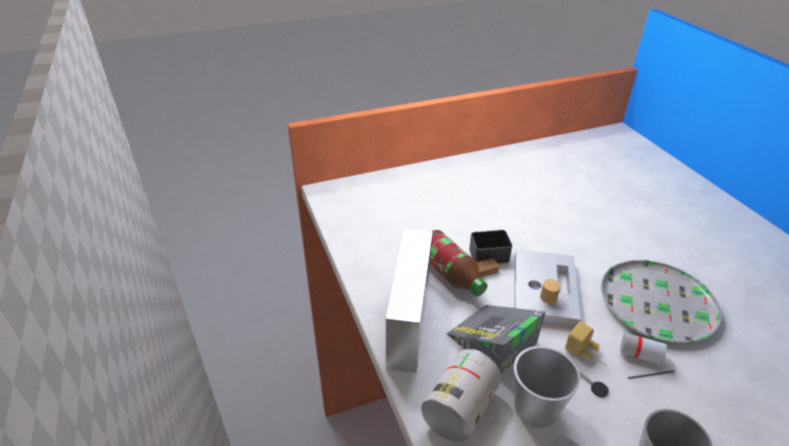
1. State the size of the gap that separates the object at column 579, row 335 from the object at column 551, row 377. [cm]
8.6
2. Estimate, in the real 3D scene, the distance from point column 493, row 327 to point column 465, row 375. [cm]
13.1
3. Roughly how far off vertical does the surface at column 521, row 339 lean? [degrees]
0
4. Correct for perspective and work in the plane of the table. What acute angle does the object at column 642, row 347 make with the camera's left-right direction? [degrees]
21
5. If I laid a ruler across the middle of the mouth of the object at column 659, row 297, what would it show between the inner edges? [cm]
19.1
